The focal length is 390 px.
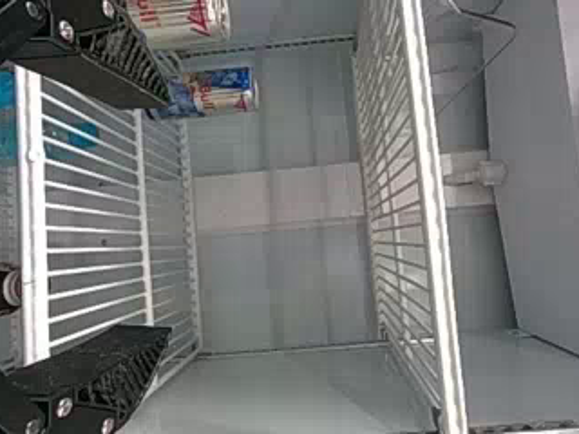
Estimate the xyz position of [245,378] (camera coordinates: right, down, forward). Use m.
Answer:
(-0.053, 0.196, 0.479)

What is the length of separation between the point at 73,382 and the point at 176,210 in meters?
0.51

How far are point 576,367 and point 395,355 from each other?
0.643 feet

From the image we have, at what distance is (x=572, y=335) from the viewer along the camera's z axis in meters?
0.42

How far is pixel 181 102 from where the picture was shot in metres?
0.47

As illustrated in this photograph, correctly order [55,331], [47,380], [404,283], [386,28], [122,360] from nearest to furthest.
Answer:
[47,380], [122,360], [386,28], [404,283], [55,331]

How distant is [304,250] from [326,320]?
0.11 m

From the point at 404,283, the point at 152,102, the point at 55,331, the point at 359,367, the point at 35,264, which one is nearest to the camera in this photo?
the point at 152,102

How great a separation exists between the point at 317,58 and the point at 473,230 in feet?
1.19

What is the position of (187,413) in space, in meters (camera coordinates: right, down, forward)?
(-0.101, 0.195, 0.396)

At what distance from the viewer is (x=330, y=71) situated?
2.044ft

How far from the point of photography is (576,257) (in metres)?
0.41

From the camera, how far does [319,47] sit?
0.62 metres

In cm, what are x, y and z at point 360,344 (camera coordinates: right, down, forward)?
(10.3, 18.3, 55.9)

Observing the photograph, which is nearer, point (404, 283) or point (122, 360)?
point (122, 360)

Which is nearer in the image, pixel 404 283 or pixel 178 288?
pixel 404 283

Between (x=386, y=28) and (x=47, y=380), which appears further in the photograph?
(x=386, y=28)

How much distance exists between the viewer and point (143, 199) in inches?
17.67

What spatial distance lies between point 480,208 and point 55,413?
23.38 inches

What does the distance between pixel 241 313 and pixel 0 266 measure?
314 millimetres

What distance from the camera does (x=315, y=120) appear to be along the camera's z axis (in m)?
0.62

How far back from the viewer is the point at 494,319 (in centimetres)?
57.2

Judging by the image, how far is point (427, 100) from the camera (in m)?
0.27
